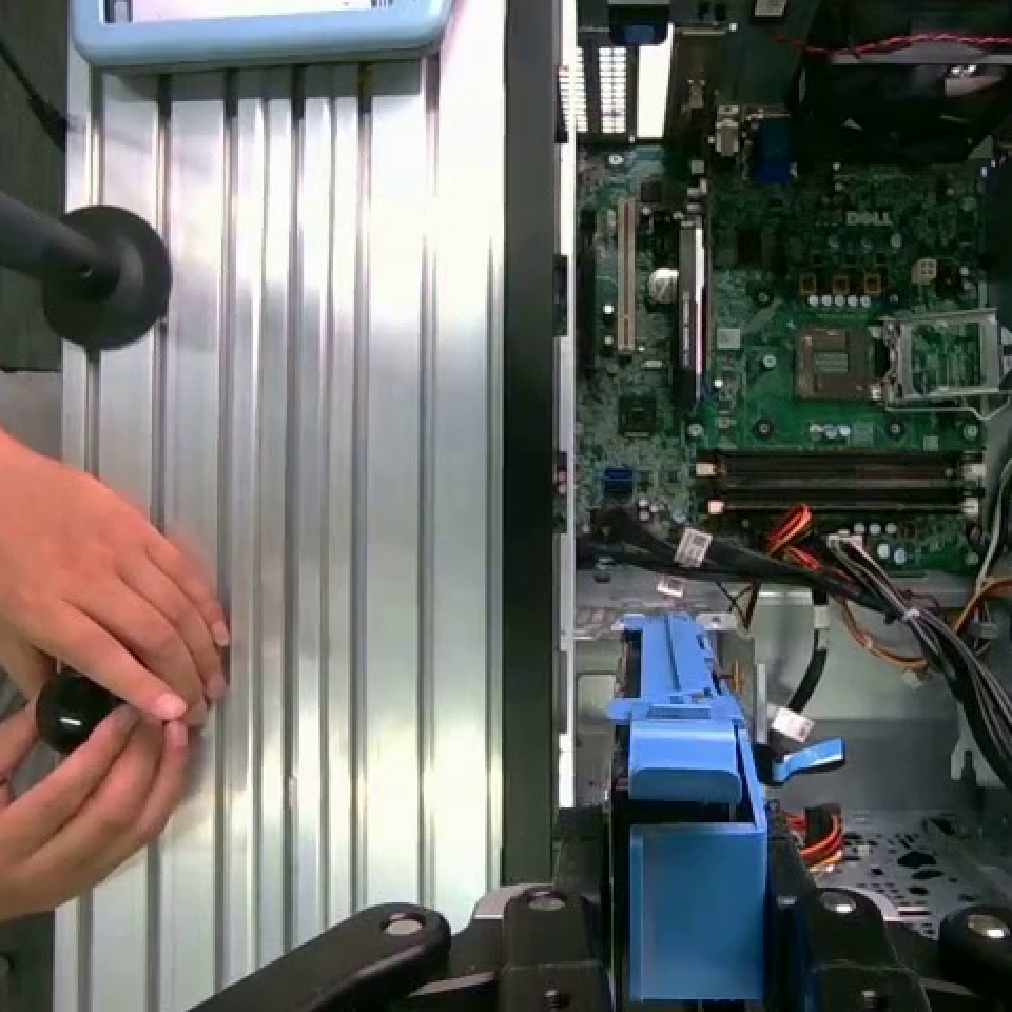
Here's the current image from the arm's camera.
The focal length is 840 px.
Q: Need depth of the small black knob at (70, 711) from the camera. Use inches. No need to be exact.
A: 17 inches.
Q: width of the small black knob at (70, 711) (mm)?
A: 38 millimeters.
